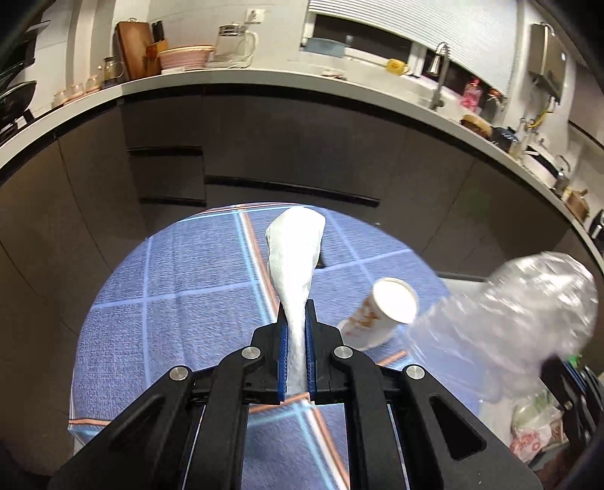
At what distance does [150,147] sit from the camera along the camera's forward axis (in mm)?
689

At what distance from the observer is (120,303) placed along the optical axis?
23.4cm

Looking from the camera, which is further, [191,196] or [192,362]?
[191,196]

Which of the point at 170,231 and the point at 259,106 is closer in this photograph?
the point at 170,231

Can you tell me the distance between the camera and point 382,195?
828 mm

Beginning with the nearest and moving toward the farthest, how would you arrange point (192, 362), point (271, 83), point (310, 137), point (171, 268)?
point (192, 362) < point (171, 268) < point (271, 83) < point (310, 137)

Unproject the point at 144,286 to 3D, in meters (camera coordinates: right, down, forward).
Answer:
(-0.208, 0.044, 0.262)

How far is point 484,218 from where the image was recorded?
2.787 feet

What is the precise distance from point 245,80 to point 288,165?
1.088ft

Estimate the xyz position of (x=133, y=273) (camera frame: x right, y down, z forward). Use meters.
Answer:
(-0.237, 0.028, 0.271)

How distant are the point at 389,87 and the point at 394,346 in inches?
51.63

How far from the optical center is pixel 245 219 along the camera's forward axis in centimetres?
38.6

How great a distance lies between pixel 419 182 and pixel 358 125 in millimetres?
329

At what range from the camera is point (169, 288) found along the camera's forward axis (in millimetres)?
269

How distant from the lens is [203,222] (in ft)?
1.194

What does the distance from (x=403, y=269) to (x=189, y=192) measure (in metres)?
0.832

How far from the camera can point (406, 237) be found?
97.6 centimetres

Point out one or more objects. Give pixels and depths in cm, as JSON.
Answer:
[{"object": "white tissue", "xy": [295, 253], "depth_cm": 12.9}, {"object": "round blue-clothed table", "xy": [181, 302], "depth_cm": 25.9}]
